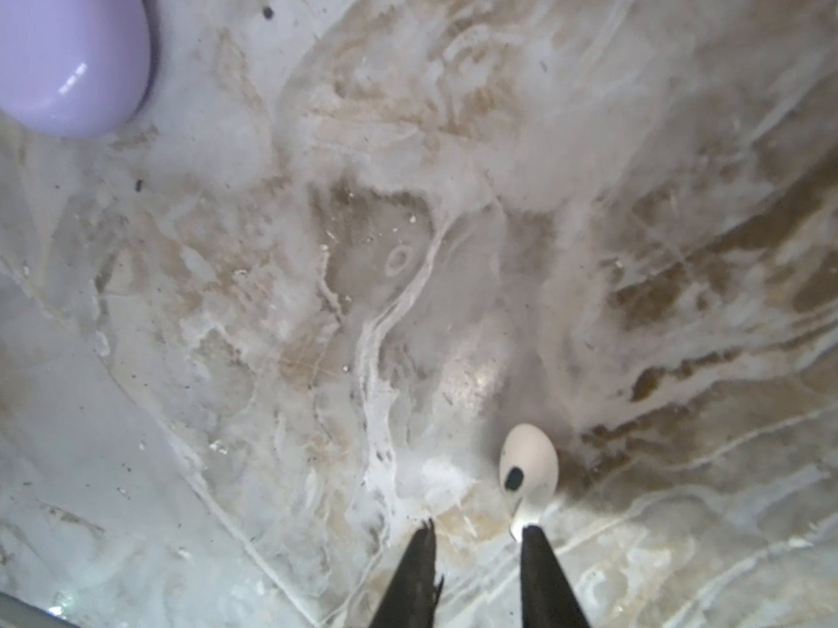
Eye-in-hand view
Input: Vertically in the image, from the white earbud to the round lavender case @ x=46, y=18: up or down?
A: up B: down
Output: A
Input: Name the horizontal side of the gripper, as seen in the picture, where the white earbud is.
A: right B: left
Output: A
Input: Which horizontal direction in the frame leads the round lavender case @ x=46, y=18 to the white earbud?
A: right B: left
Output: A
